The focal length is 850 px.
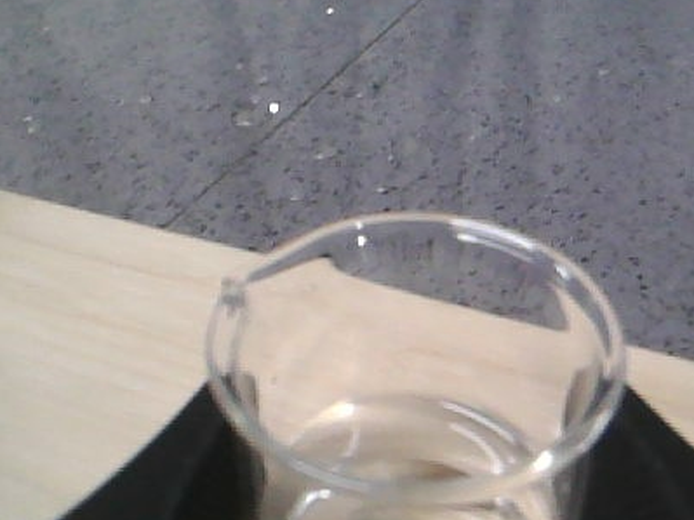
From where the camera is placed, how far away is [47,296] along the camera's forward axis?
214mm

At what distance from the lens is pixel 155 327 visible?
0.201 meters

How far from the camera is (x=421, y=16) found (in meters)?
0.386

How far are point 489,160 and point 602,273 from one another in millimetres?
67

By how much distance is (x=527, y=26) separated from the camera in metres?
0.366

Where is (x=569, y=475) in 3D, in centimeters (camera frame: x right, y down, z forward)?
(2.6, 2.5, 9.9)

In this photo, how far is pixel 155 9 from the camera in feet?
1.363

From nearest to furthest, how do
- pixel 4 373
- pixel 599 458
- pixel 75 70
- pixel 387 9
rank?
pixel 599 458
pixel 4 373
pixel 75 70
pixel 387 9

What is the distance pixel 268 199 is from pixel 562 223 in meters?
0.092

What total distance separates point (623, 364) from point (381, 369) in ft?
0.128

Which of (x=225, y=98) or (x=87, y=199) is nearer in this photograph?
(x=87, y=199)

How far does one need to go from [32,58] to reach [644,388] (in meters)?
0.305

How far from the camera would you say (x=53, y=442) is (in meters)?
0.177

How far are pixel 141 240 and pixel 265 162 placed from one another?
72 millimetres

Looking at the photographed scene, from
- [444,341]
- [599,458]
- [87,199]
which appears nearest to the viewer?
[599,458]

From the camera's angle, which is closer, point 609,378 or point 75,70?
point 609,378

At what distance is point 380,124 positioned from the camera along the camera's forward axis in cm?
30.7

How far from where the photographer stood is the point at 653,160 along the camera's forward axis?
10.65 inches

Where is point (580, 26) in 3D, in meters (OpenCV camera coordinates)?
(0.102, -0.102, 0.362)

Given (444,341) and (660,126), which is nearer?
(444,341)

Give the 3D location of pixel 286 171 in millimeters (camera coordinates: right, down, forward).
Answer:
(-20, -30, 285)

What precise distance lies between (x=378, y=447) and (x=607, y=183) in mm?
159

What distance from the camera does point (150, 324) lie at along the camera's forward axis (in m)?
0.202
